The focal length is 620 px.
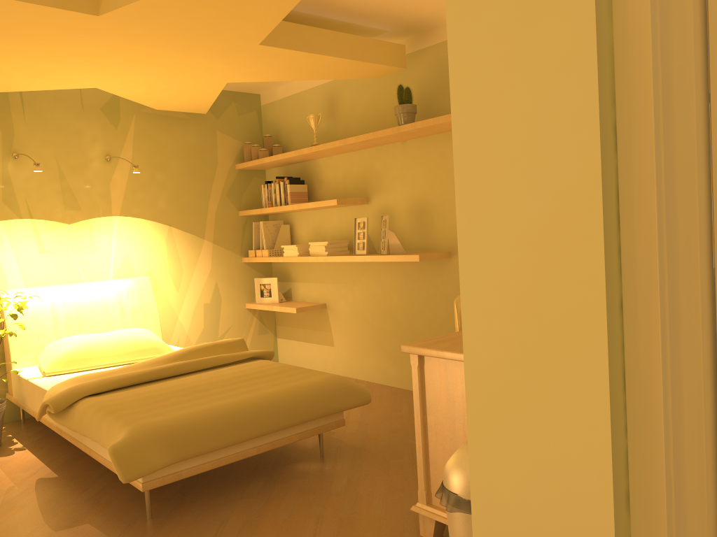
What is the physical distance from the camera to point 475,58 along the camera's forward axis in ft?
4.29

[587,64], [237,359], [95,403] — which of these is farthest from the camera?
[237,359]

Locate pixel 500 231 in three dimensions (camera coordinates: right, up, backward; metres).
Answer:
(0.30, 0.08, -1.30)

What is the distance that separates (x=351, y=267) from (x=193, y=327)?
56.0 inches

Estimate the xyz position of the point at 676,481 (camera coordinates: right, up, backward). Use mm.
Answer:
(595, -399, -1163)

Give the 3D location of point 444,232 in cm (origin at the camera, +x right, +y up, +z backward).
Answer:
(56, 23, -403)

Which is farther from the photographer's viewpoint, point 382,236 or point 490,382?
point 382,236

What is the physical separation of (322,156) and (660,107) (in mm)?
3799

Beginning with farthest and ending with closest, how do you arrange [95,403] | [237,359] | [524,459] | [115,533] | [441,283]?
[441,283] → [237,359] → [95,403] → [115,533] → [524,459]

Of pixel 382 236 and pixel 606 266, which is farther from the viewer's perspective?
pixel 382 236

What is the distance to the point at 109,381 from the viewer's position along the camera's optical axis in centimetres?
306

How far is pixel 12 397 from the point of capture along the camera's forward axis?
13.2 feet

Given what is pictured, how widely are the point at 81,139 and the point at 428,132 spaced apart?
251cm

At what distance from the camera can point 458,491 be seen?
1680mm

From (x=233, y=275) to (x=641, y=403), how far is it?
445 centimetres

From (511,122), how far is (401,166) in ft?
9.95

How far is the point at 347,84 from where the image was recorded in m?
4.60

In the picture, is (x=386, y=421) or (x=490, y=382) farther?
(x=386, y=421)

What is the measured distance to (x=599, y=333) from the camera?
115cm

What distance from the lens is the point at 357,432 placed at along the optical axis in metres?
3.53

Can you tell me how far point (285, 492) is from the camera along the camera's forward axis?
2.77m

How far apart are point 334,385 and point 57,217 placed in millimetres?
2592

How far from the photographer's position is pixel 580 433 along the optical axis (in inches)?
47.1
